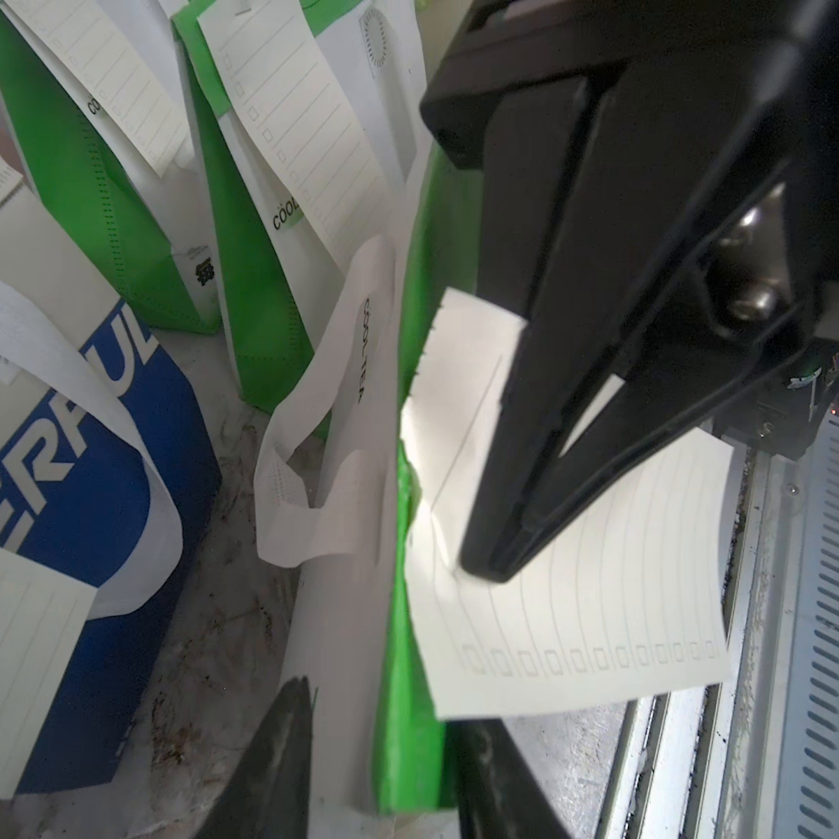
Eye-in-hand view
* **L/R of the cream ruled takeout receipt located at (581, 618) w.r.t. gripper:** Right.
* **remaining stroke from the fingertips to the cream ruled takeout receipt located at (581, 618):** 1.4 cm.
